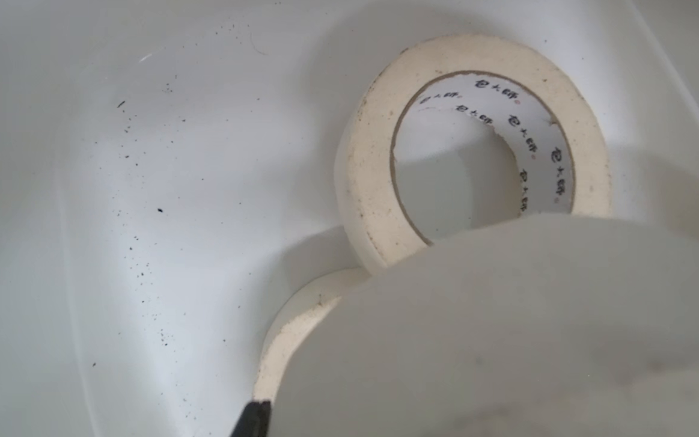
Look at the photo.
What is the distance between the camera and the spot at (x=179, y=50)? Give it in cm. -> 20.2 cm
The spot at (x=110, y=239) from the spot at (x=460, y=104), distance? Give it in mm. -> 197 mm
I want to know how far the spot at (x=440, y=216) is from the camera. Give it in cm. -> 22.4 cm
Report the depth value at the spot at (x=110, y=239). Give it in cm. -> 21.4 cm
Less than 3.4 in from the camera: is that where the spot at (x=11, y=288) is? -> No
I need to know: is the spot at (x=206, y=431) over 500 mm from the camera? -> No
